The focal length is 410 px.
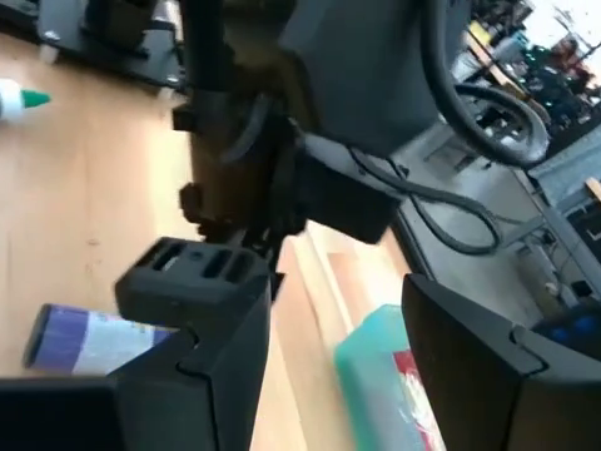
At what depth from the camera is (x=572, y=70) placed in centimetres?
300.5

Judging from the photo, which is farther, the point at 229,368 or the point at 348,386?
the point at 348,386

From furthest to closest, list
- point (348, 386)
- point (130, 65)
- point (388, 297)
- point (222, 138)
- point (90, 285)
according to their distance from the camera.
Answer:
point (388, 297) → point (130, 65) → point (348, 386) → point (90, 285) → point (222, 138)

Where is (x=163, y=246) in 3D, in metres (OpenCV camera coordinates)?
(-0.058, 0.009, 0.172)

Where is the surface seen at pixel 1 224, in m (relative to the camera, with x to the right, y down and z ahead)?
(-0.190, 0.000, 0.258)

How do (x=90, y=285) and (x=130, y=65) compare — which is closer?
(x=90, y=285)

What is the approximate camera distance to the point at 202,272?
0.160 meters

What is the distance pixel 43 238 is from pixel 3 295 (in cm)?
4.5

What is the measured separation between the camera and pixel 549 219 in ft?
8.600

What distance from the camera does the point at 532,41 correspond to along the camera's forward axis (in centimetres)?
316.1

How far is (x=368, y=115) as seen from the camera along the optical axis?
12.8 cm

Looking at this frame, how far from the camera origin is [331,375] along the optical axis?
35.0 centimetres

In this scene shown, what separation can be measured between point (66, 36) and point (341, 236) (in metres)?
0.335

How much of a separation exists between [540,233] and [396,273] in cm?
283.4

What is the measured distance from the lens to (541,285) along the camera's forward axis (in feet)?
9.932

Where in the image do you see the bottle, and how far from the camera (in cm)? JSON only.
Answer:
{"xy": [94, 338], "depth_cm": 22.4}

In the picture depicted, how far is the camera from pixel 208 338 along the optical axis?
0.226 ft
